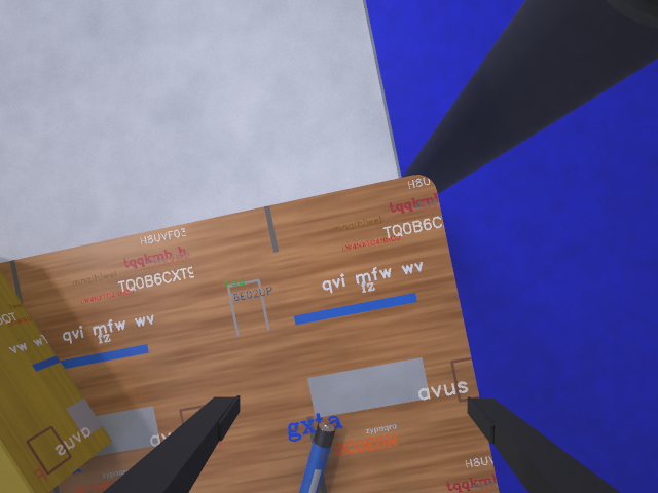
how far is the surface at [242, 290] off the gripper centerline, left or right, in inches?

2.4 inches to the left

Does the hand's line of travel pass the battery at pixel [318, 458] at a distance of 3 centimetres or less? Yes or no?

no

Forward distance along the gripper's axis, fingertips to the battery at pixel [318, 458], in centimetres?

roughly 8.6 centimetres

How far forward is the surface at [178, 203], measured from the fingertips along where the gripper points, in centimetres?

roughly 10.0 centimetres

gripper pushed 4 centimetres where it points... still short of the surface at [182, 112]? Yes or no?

yes

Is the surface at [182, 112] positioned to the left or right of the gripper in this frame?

left

